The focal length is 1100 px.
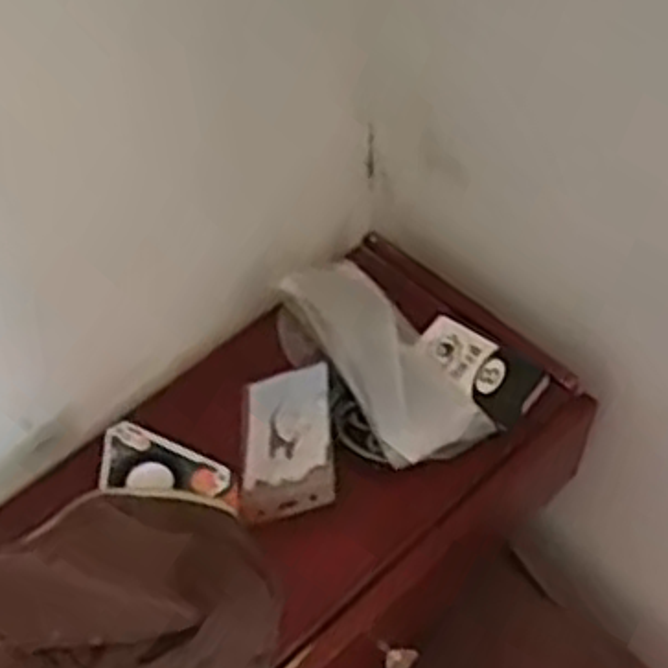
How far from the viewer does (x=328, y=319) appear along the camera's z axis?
733 mm

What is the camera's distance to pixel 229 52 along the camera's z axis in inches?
32.63

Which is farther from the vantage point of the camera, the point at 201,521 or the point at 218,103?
the point at 218,103

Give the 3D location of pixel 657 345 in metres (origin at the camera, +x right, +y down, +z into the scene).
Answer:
(0.229, 0.008, 0.765)

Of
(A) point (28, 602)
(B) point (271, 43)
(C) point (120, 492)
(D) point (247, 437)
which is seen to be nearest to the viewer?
(A) point (28, 602)

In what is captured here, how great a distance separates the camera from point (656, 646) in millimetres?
886

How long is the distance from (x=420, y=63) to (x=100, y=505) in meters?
0.34

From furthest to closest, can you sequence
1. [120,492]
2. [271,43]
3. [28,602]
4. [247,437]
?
1. [271,43]
2. [247,437]
3. [120,492]
4. [28,602]

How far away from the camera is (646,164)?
0.67 m

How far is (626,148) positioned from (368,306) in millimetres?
198

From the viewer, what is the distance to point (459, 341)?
73.7cm

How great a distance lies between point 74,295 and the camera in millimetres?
958

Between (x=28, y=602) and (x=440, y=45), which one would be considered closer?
(x=28, y=602)

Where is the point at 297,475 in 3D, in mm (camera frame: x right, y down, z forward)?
(-23, 88, 684)

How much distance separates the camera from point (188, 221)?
3.029 feet

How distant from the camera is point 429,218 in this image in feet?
2.67

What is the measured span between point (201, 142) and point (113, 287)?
157mm

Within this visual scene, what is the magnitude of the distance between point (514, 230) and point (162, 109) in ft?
0.98

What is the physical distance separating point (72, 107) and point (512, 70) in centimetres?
38.0

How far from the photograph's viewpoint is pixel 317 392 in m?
0.71

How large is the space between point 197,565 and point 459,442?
0.17 metres

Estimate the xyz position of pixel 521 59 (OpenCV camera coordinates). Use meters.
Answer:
(0.113, -0.165, 0.660)

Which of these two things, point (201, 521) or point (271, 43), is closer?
point (201, 521)
